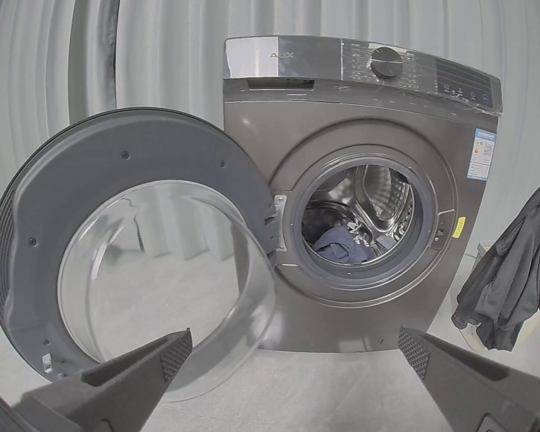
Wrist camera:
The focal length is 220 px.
1. Need the closer of the open door at (96, 176) and the spot at pixel (447, 332) to the camera.
a: the open door at (96, 176)
b: the spot at pixel (447, 332)
a: the open door at (96, 176)
2. Depth reading at the spot at pixel (158, 77)?
a: 23.1 inches
b: 33.1 inches
b: 33.1 inches
3. Relative to the camera, is the spot at pixel (273, 388) nearer than the spot at pixel (410, 46)?
a: No
b: Yes
b: Yes
4. Estimate the distance from the camera to the spot at pixel (379, 231).
a: 12.8 inches
b: 30.3 inches
c: 19.7 inches
b: 30.3 inches
5. Kindly provide the distance between the spot at pixel (158, 77) and the open door at (96, 176).
a: 10.8 inches
b: 19.8 inches
c: 36.3 inches
d: 5.9 inches
c: 36.3 inches
6. How much distance separates the camera from the spot at pixel (216, 88)?
a: 13.9 inches
b: 22.0 inches
c: 34.6 inches
d: 8.8 inches
c: 34.6 inches
